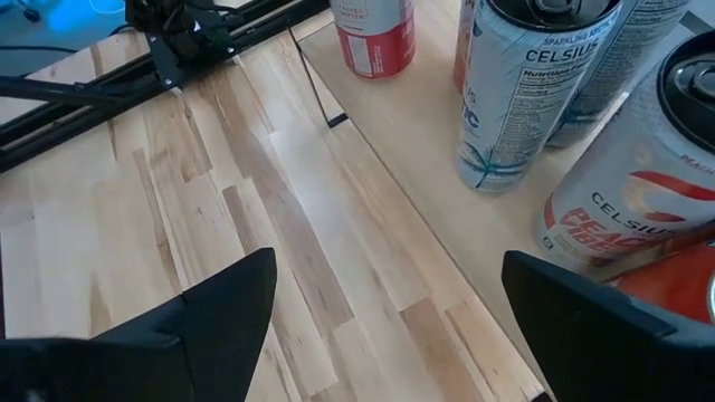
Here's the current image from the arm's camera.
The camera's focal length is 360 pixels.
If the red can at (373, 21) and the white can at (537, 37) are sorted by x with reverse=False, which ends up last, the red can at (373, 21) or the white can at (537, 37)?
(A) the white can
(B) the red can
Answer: A
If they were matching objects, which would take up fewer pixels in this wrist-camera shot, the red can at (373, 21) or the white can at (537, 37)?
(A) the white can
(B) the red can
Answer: B
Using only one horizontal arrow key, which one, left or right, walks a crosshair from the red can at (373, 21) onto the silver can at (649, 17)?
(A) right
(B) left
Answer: A
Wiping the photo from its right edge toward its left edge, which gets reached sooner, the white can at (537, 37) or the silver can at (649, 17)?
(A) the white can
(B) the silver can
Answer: B
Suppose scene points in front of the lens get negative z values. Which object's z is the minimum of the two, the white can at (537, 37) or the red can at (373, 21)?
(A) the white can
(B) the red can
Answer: B
